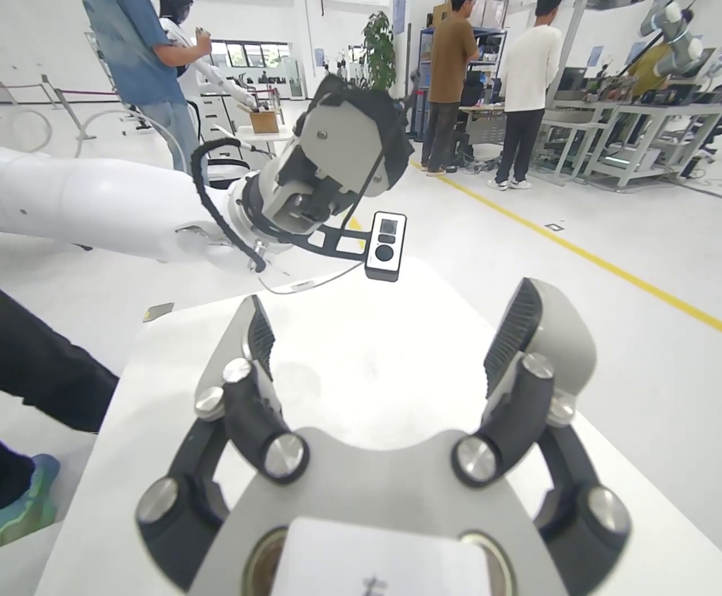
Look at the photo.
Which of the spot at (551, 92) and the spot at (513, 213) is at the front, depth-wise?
The spot at (513, 213)
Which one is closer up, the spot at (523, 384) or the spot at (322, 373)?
The spot at (523, 384)
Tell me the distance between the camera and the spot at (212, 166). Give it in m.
2.47 m
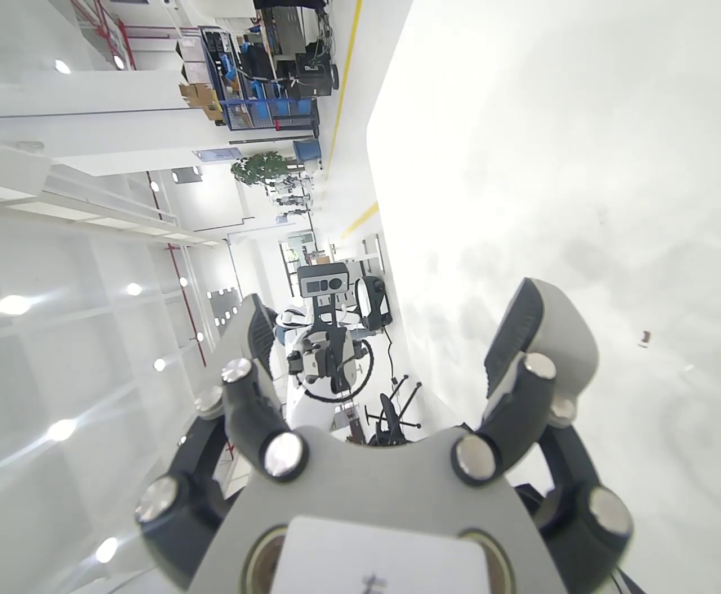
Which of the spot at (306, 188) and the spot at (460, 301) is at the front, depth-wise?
The spot at (460, 301)
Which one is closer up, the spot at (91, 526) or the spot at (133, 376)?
The spot at (91, 526)
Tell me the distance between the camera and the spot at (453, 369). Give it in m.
0.40 m
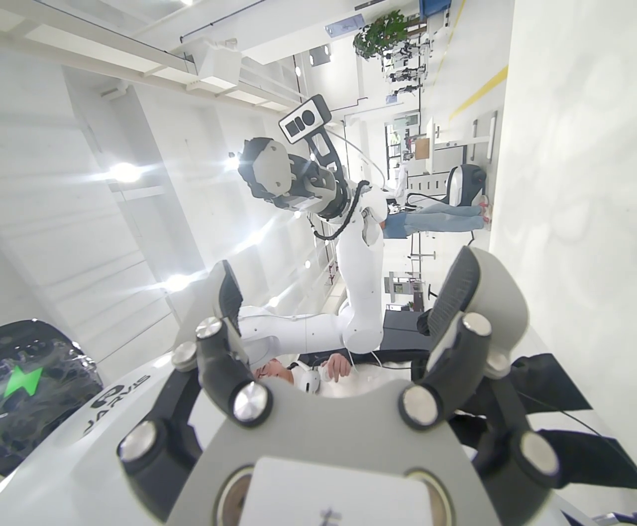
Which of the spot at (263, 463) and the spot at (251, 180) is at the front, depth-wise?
The spot at (263, 463)
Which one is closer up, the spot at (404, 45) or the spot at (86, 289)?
The spot at (86, 289)
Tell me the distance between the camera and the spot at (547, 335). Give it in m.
0.28 m
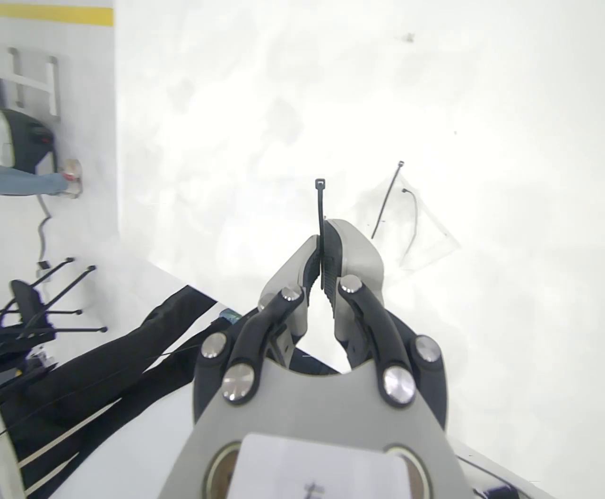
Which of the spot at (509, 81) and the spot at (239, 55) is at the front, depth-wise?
The spot at (509, 81)
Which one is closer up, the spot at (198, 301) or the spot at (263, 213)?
The spot at (263, 213)
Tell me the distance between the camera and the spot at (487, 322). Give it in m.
0.22 m
